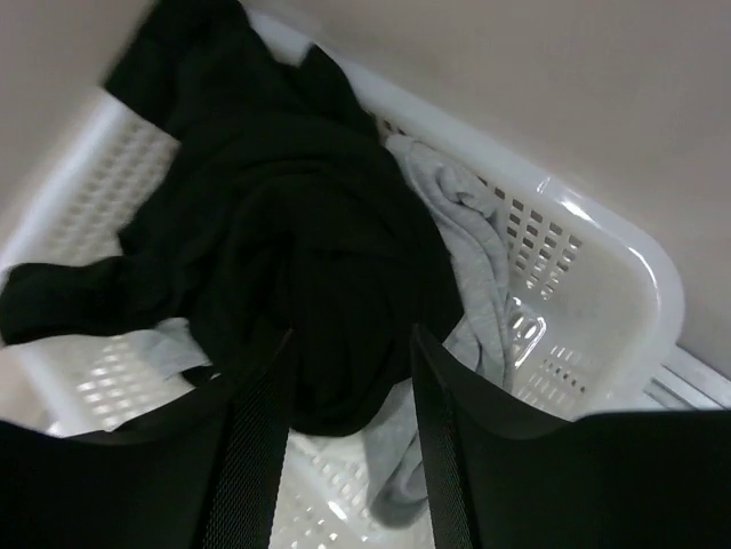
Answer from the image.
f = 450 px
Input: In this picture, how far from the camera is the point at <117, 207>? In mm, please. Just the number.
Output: 313
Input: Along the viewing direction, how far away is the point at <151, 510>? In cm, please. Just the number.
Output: 5.7
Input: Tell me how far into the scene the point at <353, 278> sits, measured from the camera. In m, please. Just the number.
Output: 0.209
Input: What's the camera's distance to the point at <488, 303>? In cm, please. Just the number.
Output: 22.5
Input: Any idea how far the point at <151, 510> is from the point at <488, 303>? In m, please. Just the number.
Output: 0.190
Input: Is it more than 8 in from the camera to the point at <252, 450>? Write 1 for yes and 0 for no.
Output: 0
